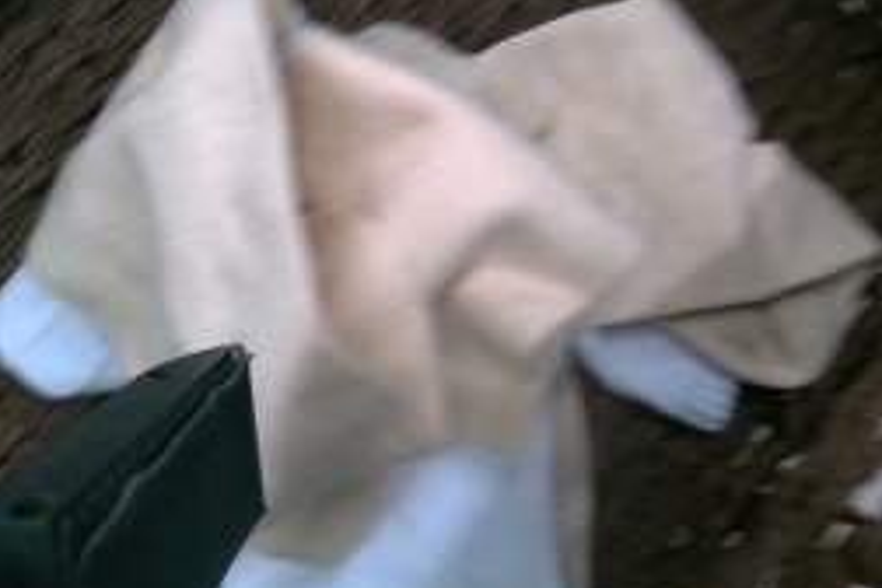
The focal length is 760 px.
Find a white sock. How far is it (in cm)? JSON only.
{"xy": [642, 362], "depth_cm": 20.1}
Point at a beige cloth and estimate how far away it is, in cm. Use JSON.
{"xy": [316, 215], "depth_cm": 14.6}
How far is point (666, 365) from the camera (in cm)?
20.1
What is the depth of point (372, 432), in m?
0.137
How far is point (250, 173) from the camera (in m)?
0.133
